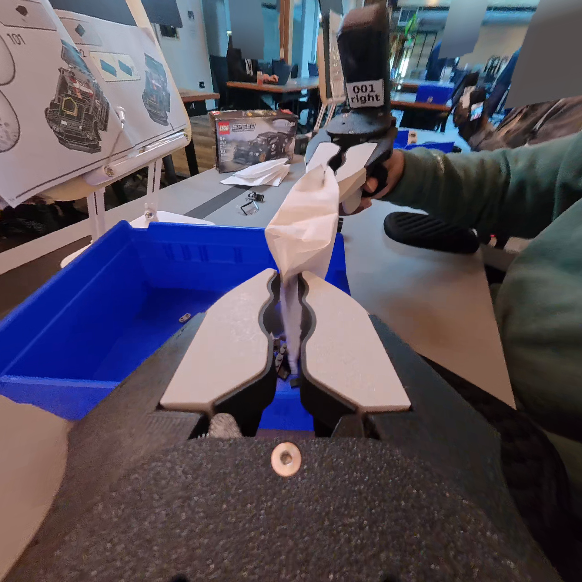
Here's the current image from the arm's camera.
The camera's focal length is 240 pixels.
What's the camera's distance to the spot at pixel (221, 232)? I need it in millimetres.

310 mm

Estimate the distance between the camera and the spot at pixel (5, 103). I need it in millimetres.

187 mm

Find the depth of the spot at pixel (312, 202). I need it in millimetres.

146 mm

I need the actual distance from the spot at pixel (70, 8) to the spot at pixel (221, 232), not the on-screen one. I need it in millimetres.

269 mm

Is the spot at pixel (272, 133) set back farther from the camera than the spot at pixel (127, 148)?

yes

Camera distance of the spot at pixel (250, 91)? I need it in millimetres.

3105 mm

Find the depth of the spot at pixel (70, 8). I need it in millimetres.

256 mm

